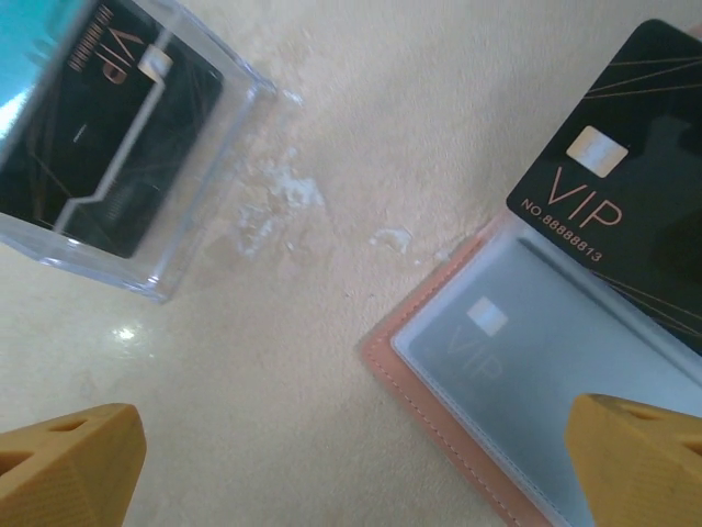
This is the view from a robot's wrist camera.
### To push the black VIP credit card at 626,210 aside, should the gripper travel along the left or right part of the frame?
right

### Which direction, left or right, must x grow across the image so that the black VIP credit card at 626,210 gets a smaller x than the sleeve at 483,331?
left

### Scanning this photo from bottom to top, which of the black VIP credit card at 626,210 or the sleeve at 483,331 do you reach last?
the black VIP credit card

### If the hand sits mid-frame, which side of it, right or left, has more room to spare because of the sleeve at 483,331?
left

